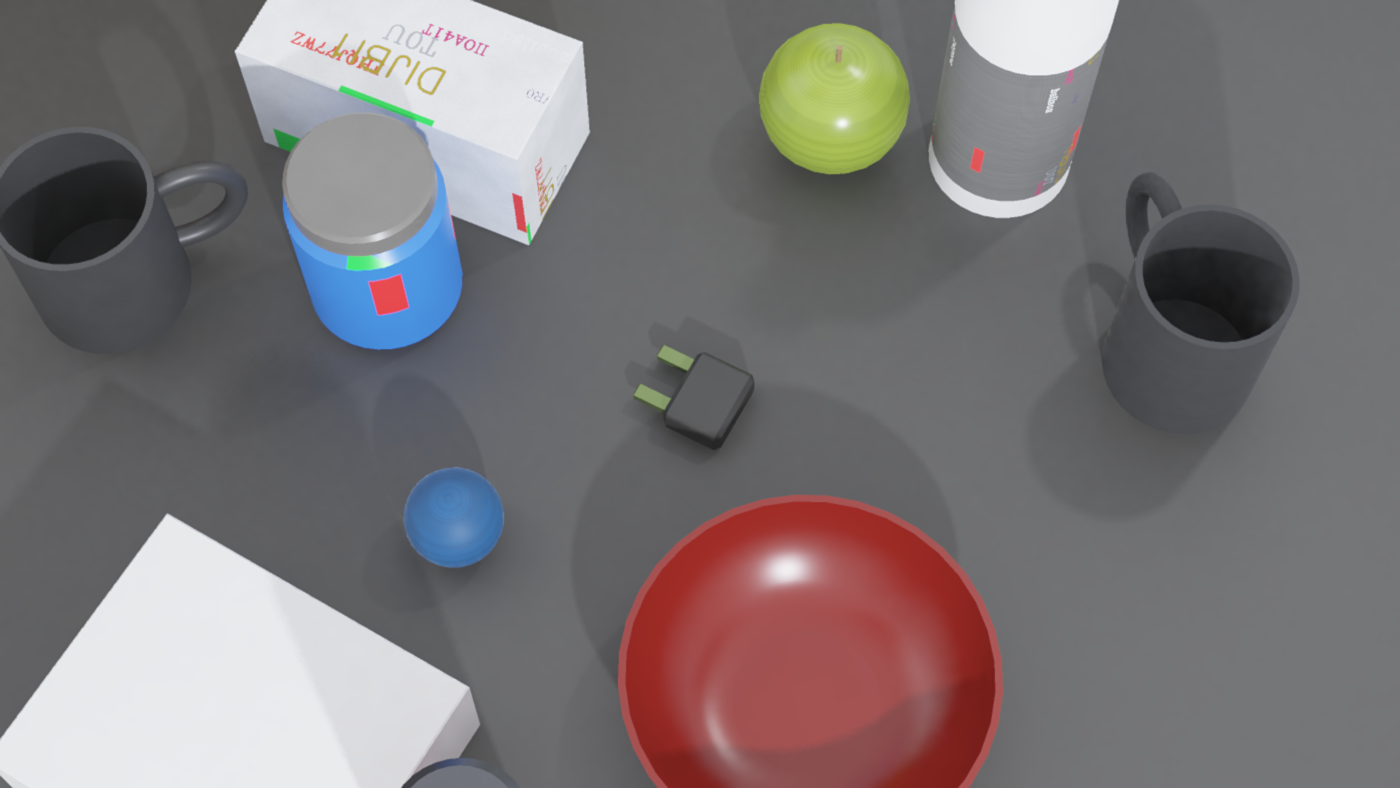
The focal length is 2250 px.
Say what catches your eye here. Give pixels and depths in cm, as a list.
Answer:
- mug (1202, 296): 102.5 cm
- bowl (809, 655): 95.9 cm

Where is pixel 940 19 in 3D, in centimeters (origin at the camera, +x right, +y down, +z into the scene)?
(11.8, -18.3, 110.2)

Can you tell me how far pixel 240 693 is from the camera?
0.901 meters

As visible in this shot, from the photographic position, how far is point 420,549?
95.6cm

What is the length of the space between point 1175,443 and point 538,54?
1.091 feet

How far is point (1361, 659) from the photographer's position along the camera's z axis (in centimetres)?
96.3

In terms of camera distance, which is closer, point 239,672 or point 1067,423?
point 239,672

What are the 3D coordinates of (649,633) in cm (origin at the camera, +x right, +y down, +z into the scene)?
(-2.1, 10.0, 93.7)

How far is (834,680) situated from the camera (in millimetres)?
954

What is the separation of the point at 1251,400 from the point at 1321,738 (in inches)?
6.20

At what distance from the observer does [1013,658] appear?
0.963m

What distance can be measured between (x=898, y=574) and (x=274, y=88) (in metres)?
0.355

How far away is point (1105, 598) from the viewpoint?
3.197 feet

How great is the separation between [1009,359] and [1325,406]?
0.469 ft

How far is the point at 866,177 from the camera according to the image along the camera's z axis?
106.4 centimetres

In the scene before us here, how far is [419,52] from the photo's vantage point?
100.1 cm

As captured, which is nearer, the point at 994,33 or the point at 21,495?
the point at 994,33
